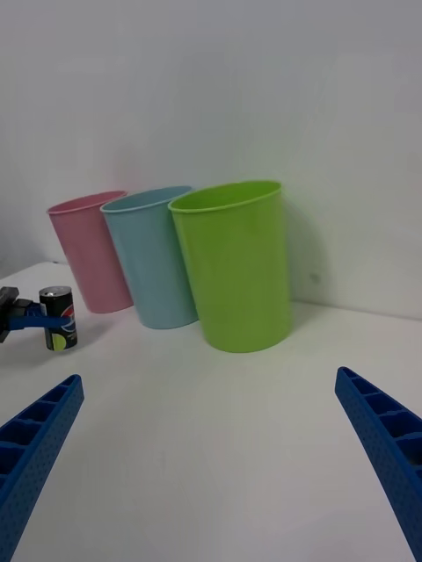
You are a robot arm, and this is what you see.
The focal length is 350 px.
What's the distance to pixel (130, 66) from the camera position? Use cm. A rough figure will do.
61 centimetres

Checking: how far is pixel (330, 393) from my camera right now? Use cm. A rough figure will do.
41 centimetres

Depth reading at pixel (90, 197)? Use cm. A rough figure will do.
77 centimetres

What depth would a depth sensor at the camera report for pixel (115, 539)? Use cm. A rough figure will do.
31 centimetres

